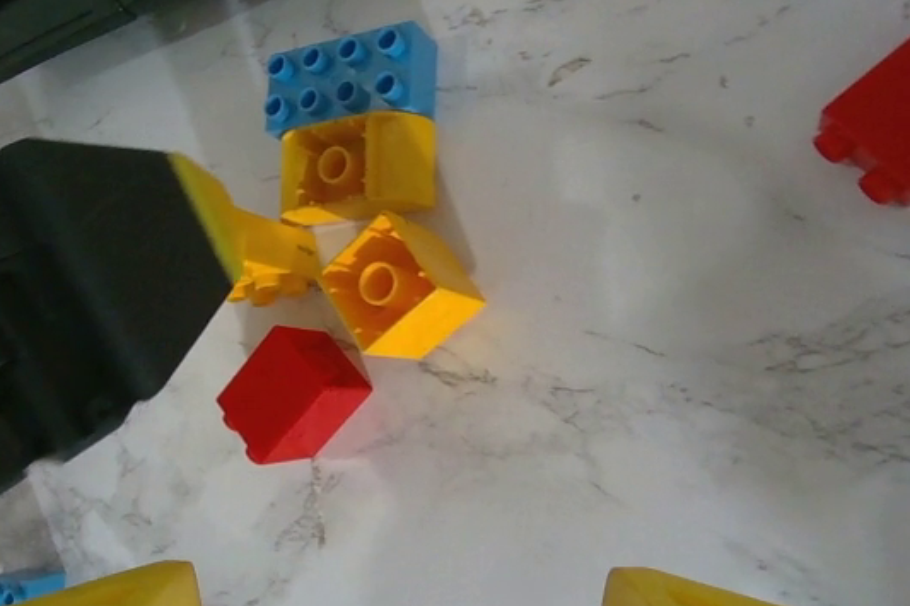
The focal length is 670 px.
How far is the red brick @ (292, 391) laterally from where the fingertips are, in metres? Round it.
It comes to 0.04 metres to the left.

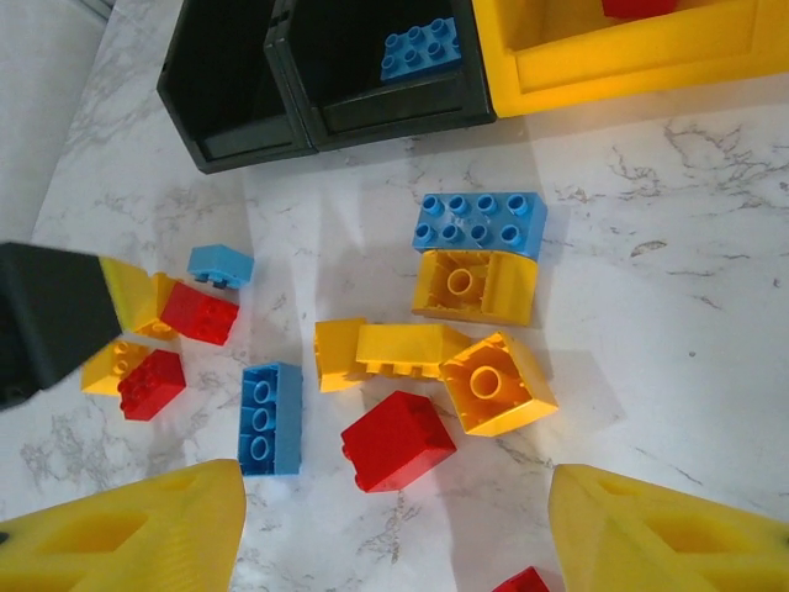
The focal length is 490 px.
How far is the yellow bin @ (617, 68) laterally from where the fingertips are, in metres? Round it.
It comes to 0.09 metres to the right.

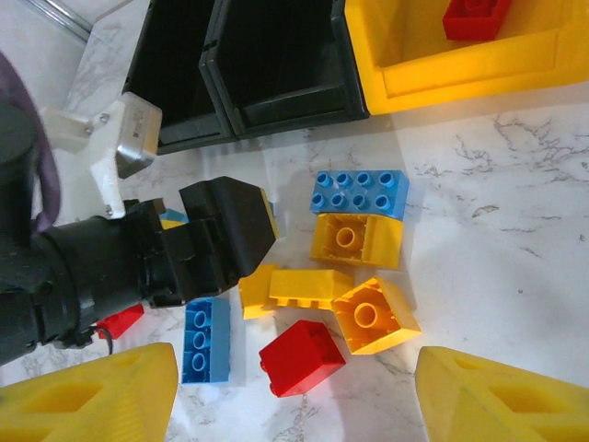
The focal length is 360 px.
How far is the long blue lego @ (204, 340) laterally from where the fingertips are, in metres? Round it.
It comes to 0.07 metres to the left.

